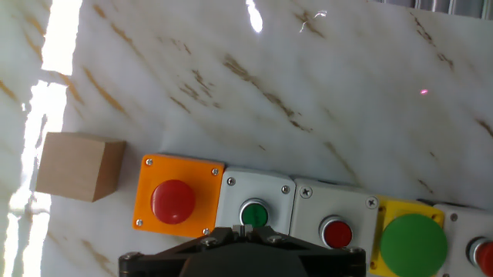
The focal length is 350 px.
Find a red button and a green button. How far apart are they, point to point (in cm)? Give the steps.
Red button: at (173, 195), depth ≈ 30.9 cm
Green button: at (413, 243), depth ≈ 31.3 cm
Difference across the image ≈ 21.8 cm
Depth difference = 31.3 − 30.9 = 0.4 cm
Distance = √(difference across the image² + depth difference²) = √(21.8² + 0.4²) = 21.8 cm
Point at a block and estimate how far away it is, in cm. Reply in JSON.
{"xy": [82, 156], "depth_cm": 33.8}
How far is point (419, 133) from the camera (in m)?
0.399
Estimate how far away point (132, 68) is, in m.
0.395
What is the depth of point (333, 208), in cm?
31.7
